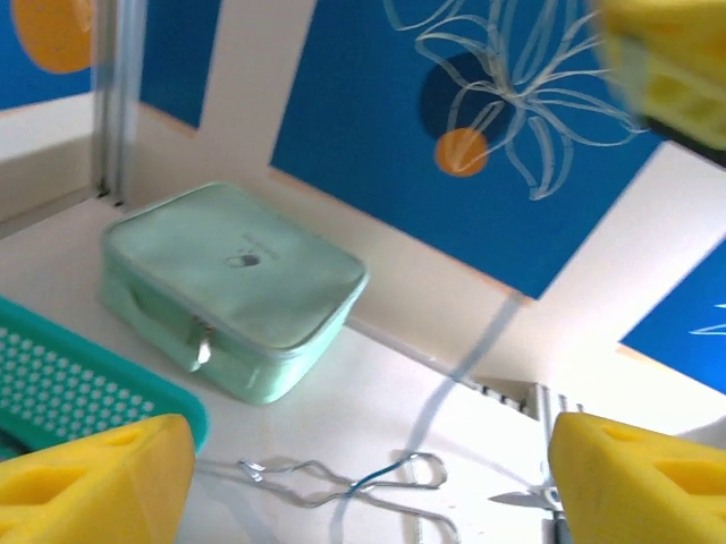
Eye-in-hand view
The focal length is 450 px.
How far does the mint pouch @ <228, 285> lie from the point of view of this shot? Report lengths in centimeters.
=> 47.0
Give me the range from the camera to the metal forceps @ <342, 482>. Report lengths in centimeters.
=> 44.0
Next: the spot at <649, 389> or the spot at <363, 408>, which is closer to the camera?
=> spot at <363, 408>
Give me the range from the camera to the spot at <396, 170>. Report lengths in centimeters.
=> 57.6
Depth to the spot at <78, 71>, please. Report lengths in centimeters.
=> 55.9
